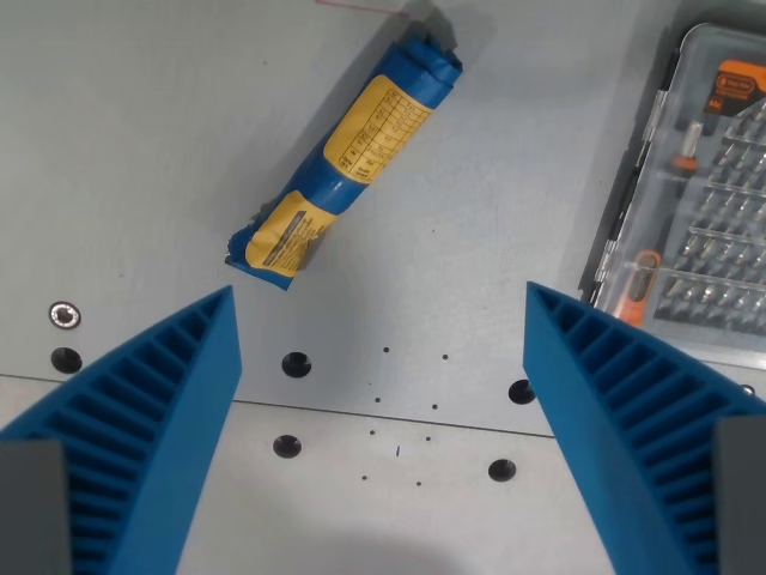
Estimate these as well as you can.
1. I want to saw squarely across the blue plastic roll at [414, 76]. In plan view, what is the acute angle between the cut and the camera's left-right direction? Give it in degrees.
40
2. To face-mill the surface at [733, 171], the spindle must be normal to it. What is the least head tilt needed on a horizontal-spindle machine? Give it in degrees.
87
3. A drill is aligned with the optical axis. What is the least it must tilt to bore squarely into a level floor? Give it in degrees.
26
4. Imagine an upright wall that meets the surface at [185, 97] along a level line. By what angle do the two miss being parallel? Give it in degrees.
90
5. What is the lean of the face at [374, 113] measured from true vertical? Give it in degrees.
59
